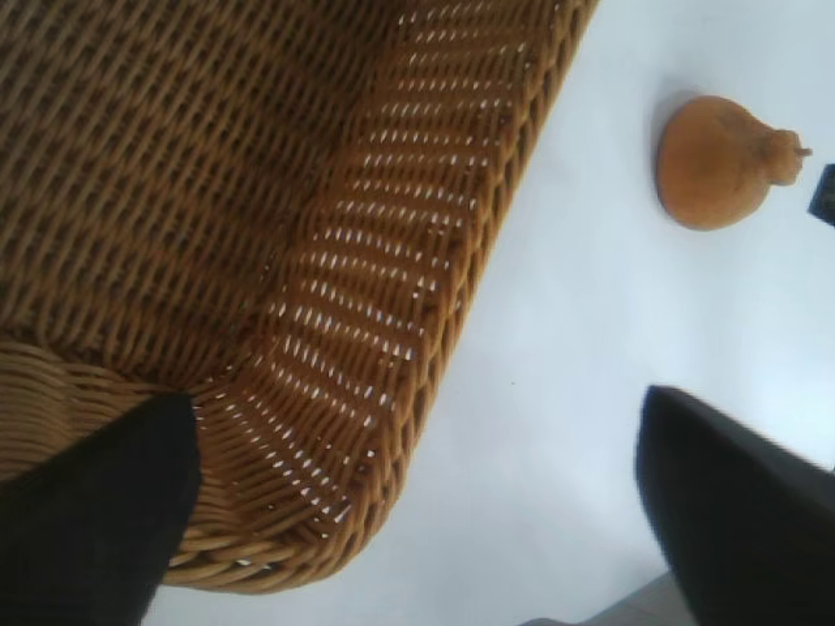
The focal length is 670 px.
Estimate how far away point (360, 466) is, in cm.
20.3
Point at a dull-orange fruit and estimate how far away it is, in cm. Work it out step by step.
Position in the image: (720, 159)
Endpoints: (657, 138), (767, 193)
Size in the image = √((767 − 657)² + (193 − 138)²) = 123 px
Real size ≈ 6.9 cm
Depth = focal length × real size ÷ size in the image = 670 × 6.9 ÷ 123 = 37.6 cm
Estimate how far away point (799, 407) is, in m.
0.569
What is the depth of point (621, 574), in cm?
45.8
